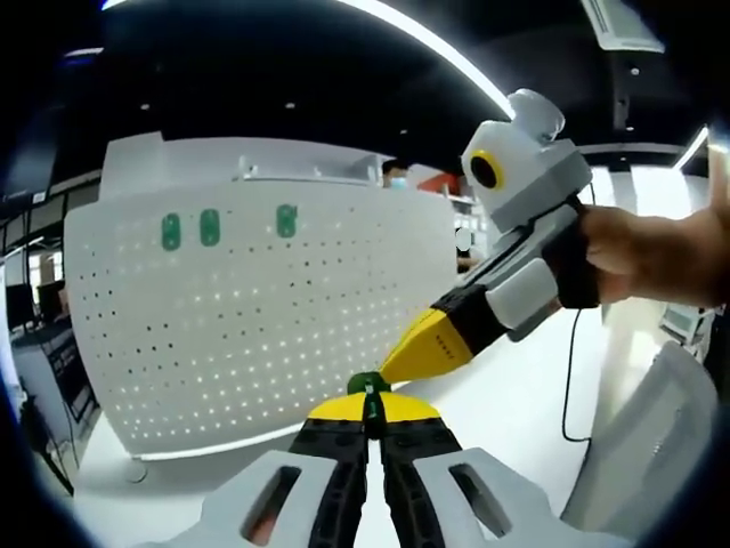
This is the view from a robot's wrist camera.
Q1. Say the depth of the hook assembly at column 367, row 384.
Options: 8.9 inches | 4.7 inches
A1. 4.7 inches

Q2. Please compute the straight-line distance between the hook assembly at column 367, row 384 and the point at column 349, row 466.
Options: 10.8 inches | 2.5 inches | 5.2 inches | 22.3 inches
A2. 2.5 inches

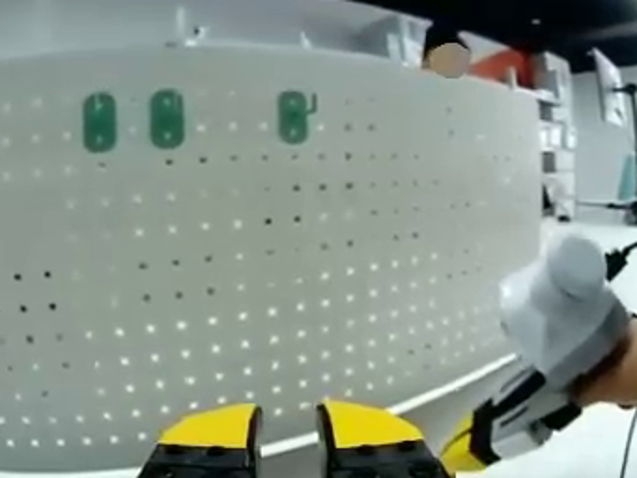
Q3. Say the depth of the white pegboard at column 219, row 266.
Options: 7.1 inches | 12.2 inches
A3. 12.2 inches

Q4. Please compute the straight-line distance between the white pegboard at column 219, row 266 and the point at column 311, row 0.
Options: 125.5 inches | 531.5 inches | 258.3 inches
A4. 125.5 inches

